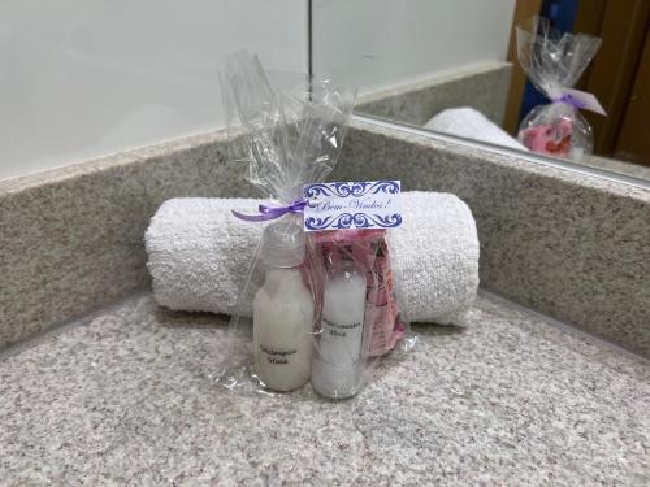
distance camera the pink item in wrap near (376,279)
47.1 centimetres.
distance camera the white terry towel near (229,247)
51.2 centimetres.
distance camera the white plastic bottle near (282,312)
45.4 centimetres.
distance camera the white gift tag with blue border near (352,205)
44.6 centimetres.
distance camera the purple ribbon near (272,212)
46.2 centimetres.
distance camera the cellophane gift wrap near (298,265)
45.5 centimetres.
